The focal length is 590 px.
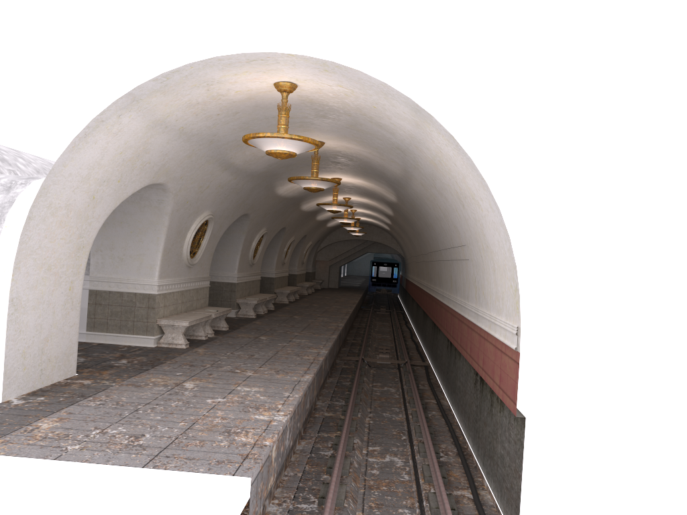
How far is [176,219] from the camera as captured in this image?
11015 millimetres

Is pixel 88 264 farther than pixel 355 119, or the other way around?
pixel 88 264

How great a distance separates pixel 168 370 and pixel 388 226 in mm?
20837

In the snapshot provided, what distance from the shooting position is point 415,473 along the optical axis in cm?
839

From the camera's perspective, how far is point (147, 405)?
22.5 feet

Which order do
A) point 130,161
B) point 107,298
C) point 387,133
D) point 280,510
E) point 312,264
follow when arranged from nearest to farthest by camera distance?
1. point 280,510
2. point 130,161
3. point 387,133
4. point 107,298
5. point 312,264

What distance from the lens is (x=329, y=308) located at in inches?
869

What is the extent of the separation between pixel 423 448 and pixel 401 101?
519 centimetres

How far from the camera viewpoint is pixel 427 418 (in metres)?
10.8

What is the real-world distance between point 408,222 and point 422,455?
10818 mm

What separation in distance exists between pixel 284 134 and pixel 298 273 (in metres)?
22.5

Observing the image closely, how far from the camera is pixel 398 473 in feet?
27.5

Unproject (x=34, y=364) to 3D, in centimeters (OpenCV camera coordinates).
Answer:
(-373, 129, 718)

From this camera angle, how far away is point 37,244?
22.8 ft

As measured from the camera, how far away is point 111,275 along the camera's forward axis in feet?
36.1

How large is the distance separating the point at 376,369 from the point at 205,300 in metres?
5.27

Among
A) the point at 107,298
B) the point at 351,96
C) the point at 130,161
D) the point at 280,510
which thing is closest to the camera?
the point at 280,510

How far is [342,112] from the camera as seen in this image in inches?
338

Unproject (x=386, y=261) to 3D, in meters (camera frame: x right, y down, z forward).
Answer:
(2.99, 0.26, 41.70)

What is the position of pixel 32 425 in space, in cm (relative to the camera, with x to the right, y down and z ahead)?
(-306, 165, 585)

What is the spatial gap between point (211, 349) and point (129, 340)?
1.51m

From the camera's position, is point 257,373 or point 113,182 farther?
point 257,373

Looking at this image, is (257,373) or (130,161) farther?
(257,373)
